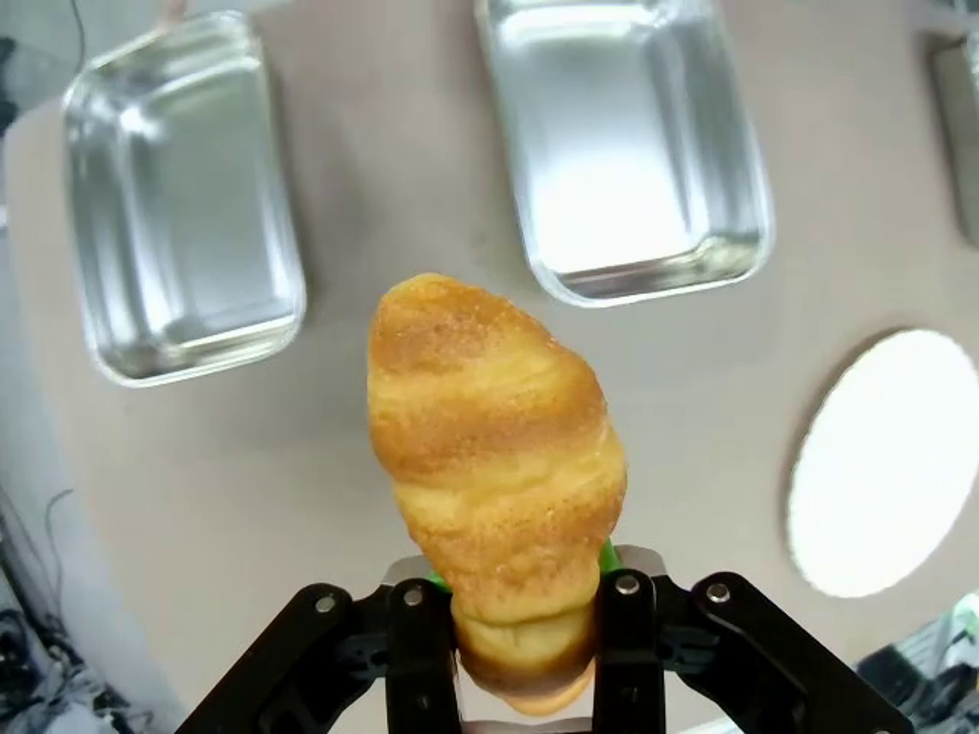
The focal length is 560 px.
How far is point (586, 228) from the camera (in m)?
0.306
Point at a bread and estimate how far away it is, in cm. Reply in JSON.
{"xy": [497, 447], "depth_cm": 9.7}
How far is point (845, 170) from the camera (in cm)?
31.0
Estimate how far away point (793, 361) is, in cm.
33.4
